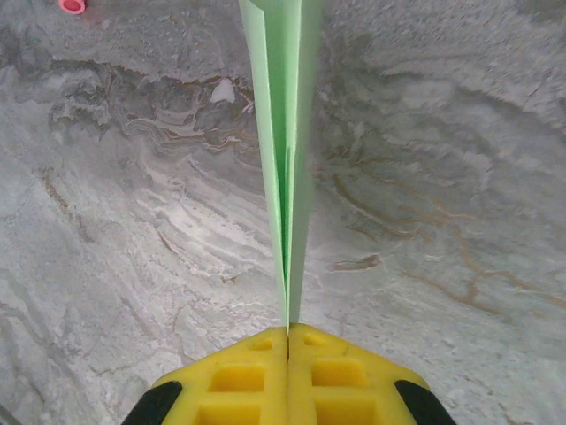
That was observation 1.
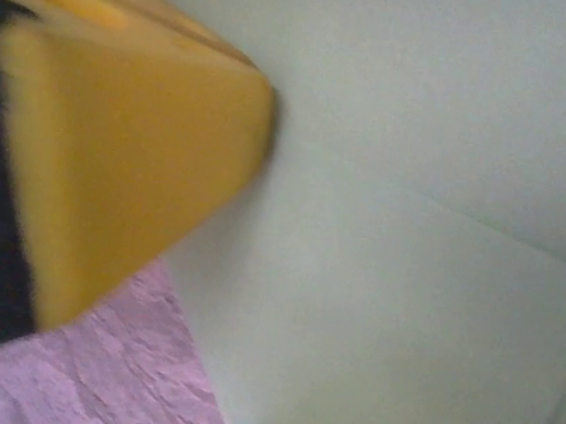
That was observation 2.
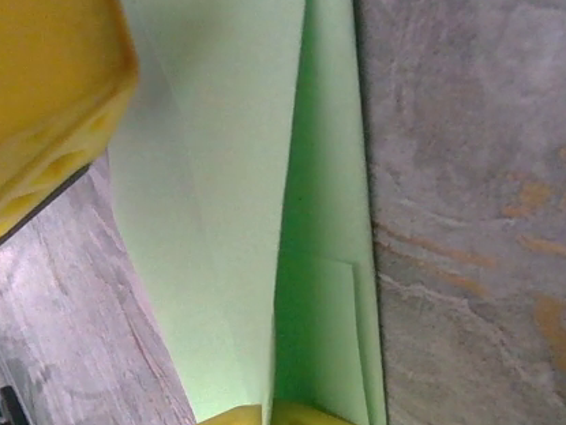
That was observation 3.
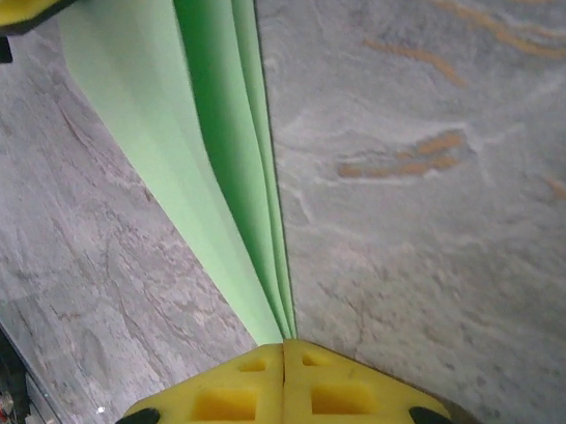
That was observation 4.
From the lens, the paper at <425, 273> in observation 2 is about 7 cm away.
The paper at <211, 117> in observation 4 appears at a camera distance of 9 cm.
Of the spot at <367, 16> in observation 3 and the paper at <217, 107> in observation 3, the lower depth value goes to the spot at <367, 16> in observation 3.
